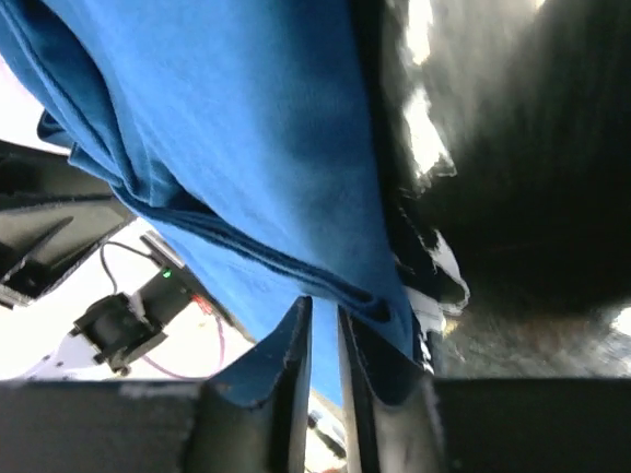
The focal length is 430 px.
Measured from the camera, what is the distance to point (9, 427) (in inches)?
1.27

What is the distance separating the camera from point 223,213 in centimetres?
14.6

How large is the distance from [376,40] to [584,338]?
63 millimetres

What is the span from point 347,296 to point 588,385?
0.09 m

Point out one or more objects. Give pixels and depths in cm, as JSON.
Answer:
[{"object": "layered blue hem", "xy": [302, 199], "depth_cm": 10.1}]

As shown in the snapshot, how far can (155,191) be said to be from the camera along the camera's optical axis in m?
0.17

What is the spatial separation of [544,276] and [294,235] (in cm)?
6.3

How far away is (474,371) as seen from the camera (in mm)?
123

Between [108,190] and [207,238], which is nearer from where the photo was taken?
[207,238]

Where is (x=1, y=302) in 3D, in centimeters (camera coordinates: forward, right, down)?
(23.5, -17.1, 3.6)

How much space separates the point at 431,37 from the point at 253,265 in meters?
0.11

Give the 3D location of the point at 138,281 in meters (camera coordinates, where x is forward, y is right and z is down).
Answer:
(0.609, -0.250, 0.063)

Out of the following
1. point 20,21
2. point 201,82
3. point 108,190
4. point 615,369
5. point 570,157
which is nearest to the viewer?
point 570,157

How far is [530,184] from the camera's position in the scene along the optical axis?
0.200 ft

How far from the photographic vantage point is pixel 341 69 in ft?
0.23

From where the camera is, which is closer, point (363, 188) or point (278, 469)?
point (278, 469)

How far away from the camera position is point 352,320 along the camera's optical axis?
11.5cm

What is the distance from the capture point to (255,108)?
0.293 feet
